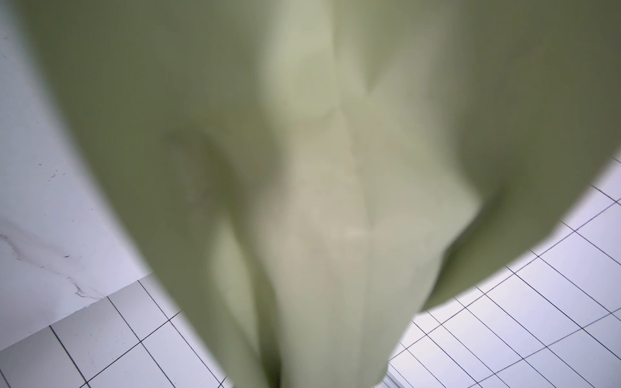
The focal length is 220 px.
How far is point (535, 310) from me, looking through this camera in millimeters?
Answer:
510 mm
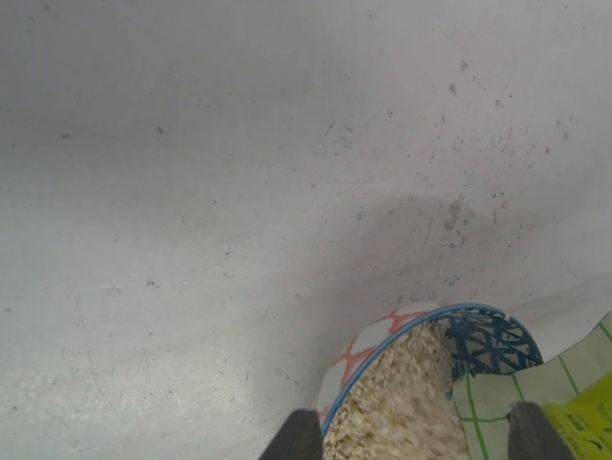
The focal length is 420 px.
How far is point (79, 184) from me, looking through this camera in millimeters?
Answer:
163 mm
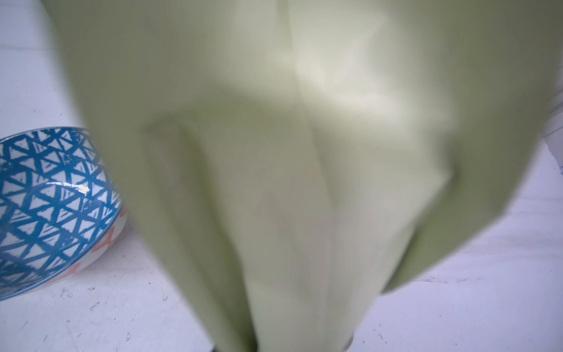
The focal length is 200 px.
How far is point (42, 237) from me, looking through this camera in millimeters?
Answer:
153 mm
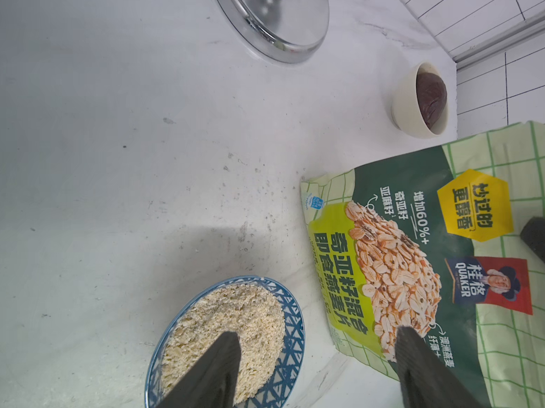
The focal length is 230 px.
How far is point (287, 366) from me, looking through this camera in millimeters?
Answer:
209 mm
